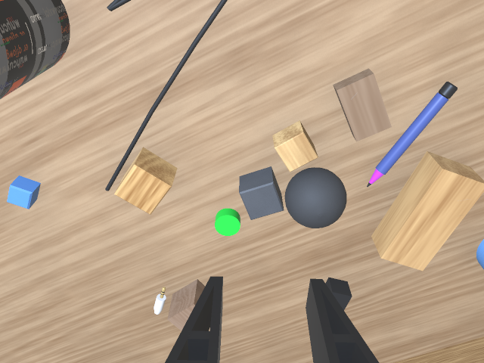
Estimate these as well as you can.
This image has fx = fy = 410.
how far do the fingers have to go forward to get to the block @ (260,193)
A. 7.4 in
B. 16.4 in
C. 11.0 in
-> A
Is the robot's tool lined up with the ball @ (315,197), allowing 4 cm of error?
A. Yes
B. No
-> B
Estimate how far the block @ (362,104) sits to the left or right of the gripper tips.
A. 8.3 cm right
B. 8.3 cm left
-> A
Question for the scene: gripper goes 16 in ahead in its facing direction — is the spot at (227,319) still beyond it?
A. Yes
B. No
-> B
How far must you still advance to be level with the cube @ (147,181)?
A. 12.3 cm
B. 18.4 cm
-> B
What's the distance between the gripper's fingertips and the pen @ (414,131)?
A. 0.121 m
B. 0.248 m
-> B
